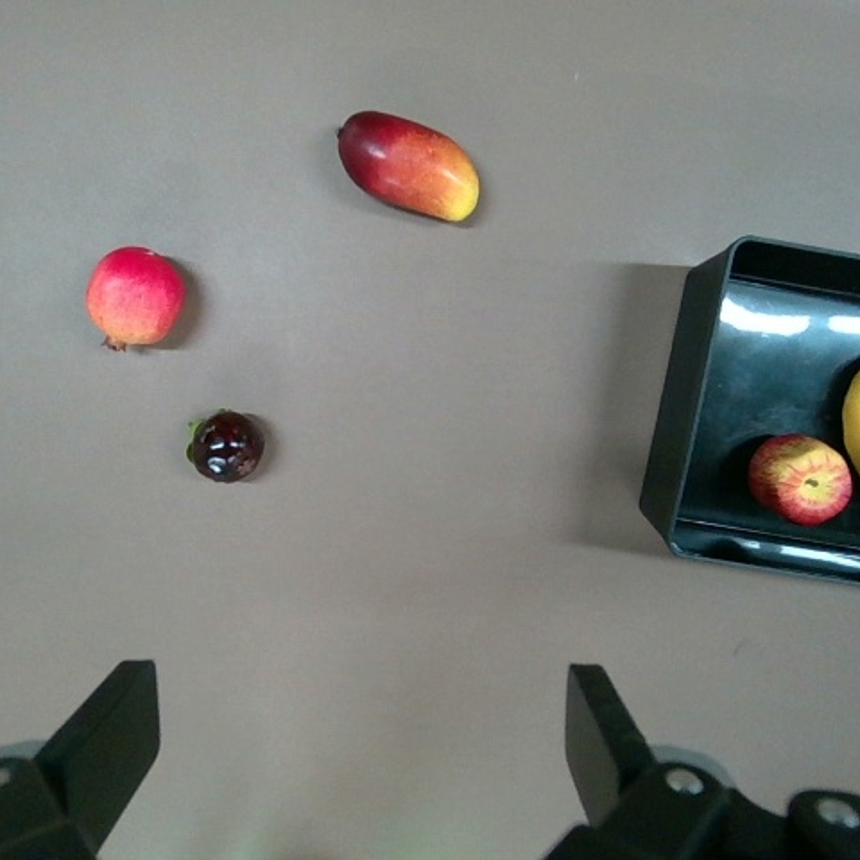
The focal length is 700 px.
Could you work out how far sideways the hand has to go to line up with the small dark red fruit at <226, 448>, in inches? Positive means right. -5.4
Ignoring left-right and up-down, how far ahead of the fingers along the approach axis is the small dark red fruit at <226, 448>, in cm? 41.3
